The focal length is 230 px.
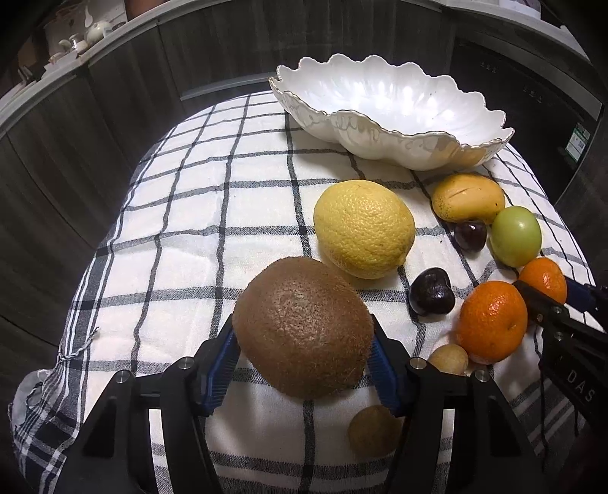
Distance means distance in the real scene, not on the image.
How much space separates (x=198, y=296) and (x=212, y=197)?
94 millimetres

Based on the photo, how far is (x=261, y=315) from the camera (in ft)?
0.27

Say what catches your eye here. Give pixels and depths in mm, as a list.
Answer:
- lemon (363,228): 108 mm
- small tan fruit (448,359): 93 mm
- brown kiwi (302,327): 78 mm

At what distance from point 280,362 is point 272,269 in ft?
0.12

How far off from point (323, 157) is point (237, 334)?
187 millimetres

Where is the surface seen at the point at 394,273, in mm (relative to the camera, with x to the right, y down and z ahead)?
(60, 9, 144)

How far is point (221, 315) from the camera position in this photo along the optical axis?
13.4 cm

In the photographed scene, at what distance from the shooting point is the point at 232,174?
0.680 ft

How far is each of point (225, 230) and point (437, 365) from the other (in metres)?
0.17

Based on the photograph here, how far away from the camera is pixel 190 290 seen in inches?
5.67

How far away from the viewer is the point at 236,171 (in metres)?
0.21

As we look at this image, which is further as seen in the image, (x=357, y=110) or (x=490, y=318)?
(x=357, y=110)

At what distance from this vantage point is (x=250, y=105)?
31.0 centimetres

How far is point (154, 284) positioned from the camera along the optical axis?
5.82 inches

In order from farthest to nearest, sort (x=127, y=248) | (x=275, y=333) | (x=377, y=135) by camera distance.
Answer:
(x=127, y=248) → (x=377, y=135) → (x=275, y=333)

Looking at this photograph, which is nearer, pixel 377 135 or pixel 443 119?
pixel 377 135

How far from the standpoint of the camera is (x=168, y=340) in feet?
0.41

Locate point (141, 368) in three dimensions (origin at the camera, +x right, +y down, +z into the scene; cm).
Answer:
(-10.4, 7.2, 11.4)
